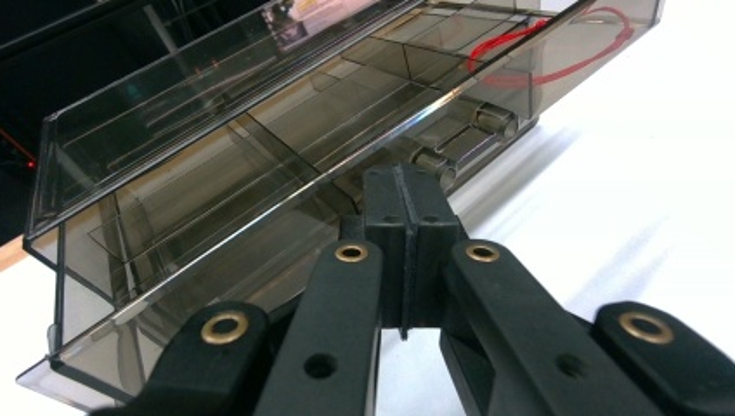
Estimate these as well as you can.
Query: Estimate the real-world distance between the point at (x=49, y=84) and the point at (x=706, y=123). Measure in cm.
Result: roughly 184.5 cm
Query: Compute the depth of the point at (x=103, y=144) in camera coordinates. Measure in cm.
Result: That's 19.9 cm.
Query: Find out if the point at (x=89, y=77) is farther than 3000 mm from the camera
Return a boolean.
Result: False
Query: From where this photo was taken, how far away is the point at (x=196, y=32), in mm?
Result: Maybe 1496 mm.
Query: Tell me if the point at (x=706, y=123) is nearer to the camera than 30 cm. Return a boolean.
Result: True
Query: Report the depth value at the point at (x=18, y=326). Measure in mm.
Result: Somewhere near 246 mm.
